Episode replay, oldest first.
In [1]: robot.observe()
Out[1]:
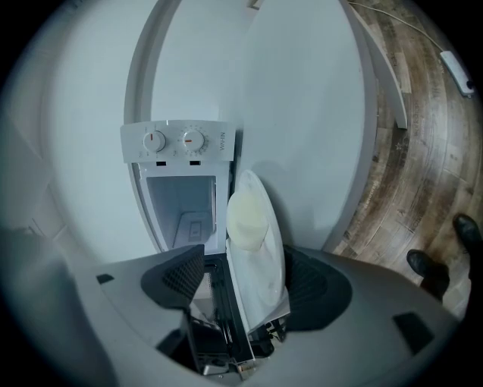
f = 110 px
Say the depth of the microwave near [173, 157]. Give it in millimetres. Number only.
201
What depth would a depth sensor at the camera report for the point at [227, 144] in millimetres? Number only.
219
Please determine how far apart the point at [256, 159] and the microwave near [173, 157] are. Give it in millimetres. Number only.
158
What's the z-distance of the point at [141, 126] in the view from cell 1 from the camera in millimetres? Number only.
154
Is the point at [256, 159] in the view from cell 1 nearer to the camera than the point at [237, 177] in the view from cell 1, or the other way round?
point at [256, 159] in the view from cell 1
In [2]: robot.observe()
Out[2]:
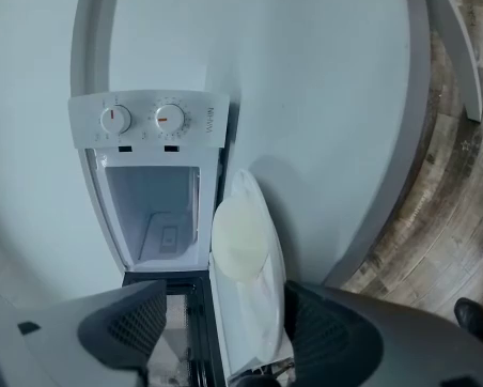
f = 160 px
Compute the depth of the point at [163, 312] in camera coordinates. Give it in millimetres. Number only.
71
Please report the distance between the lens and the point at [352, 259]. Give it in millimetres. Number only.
74
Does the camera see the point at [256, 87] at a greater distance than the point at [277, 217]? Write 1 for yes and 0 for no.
1
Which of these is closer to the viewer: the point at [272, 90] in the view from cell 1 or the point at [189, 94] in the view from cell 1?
point at [272, 90] in the view from cell 1
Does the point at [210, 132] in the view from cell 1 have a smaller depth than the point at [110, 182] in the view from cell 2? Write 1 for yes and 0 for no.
1
